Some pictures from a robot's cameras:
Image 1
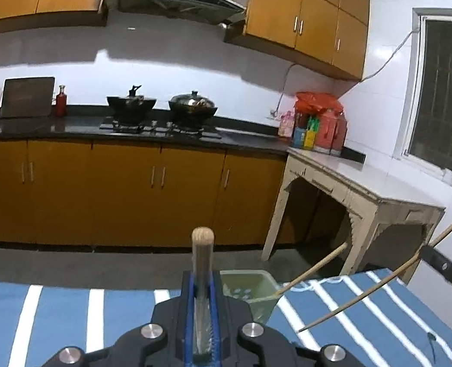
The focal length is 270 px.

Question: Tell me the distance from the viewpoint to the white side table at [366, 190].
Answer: 103.6 cm.

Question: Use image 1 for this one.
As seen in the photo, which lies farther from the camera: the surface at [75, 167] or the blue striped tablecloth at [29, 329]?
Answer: The surface at [75, 167].

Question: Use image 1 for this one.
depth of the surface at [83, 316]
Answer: 38.1 cm.

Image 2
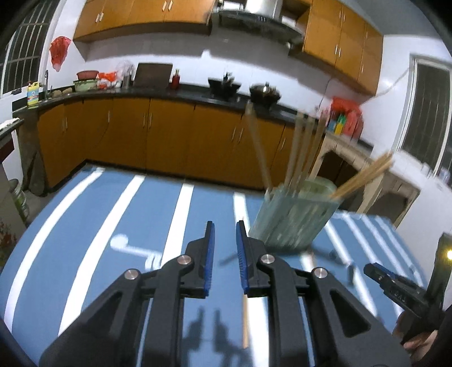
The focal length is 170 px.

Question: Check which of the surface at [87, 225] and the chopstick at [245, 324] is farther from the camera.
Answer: The surface at [87, 225].

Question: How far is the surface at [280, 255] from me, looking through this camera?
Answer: 31.0 cm.

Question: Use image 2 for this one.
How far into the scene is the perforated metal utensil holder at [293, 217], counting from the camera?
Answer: 26.3 cm.

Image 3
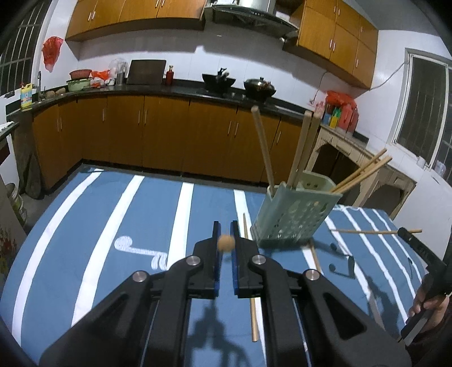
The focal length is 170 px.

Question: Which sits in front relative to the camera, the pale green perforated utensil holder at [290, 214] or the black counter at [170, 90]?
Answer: The pale green perforated utensil holder.

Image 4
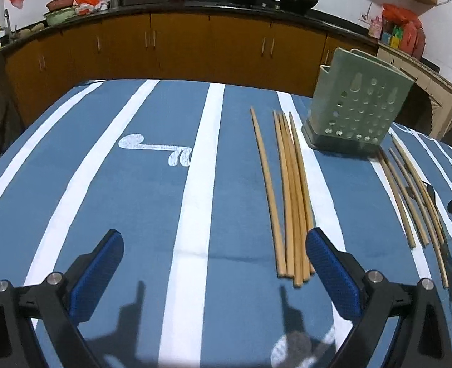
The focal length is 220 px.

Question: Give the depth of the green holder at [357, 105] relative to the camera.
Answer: 23.7 cm.

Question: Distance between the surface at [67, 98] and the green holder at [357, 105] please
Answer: 50.4 cm.

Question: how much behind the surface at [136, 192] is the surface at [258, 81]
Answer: 116.9 cm.

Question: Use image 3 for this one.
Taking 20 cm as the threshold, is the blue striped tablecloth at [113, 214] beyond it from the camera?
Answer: Yes.

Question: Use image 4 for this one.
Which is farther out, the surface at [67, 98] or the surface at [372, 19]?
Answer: The surface at [372, 19].

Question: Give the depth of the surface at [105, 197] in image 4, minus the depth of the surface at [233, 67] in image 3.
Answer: -136.3 cm.

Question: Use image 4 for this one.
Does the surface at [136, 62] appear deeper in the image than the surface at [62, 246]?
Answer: Yes.

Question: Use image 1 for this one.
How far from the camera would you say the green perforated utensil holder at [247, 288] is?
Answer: 39.9 cm.

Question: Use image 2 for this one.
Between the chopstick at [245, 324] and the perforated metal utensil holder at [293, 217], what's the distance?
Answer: 18.4 cm.

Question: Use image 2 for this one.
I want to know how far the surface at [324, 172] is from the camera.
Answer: 161.2 cm.

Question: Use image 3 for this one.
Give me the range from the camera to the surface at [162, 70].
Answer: 147.4 cm.

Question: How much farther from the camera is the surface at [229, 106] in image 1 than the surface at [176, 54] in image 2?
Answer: 62.3 cm.

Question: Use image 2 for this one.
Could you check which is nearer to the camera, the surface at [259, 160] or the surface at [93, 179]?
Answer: The surface at [93, 179].

